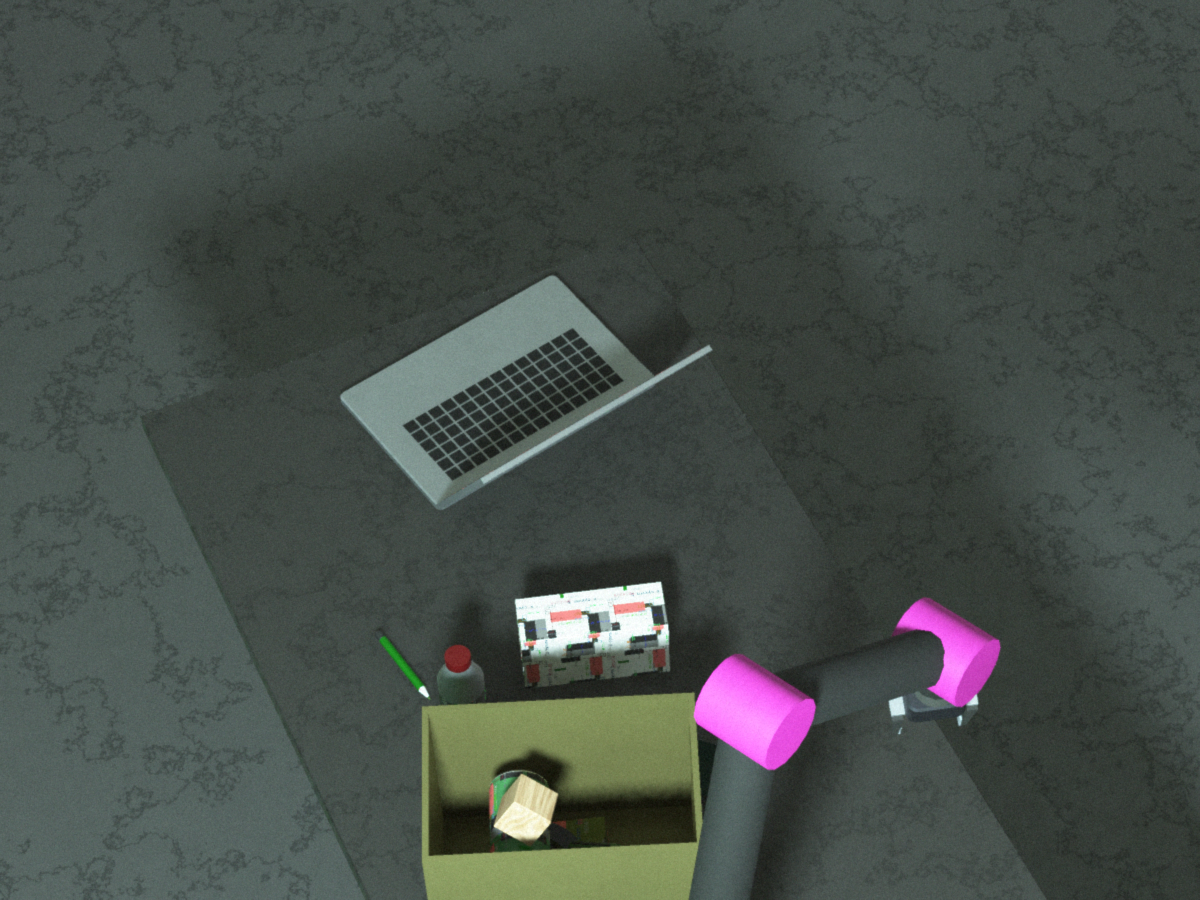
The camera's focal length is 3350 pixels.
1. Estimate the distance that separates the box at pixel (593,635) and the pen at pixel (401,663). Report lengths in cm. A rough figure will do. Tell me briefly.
It comes to 25 cm.
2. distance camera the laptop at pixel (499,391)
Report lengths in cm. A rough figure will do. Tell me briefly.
424 cm.
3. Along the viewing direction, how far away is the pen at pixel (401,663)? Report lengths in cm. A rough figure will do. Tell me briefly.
It's about 398 cm away.
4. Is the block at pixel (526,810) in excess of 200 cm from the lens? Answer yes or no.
yes
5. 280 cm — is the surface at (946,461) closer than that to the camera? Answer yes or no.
no
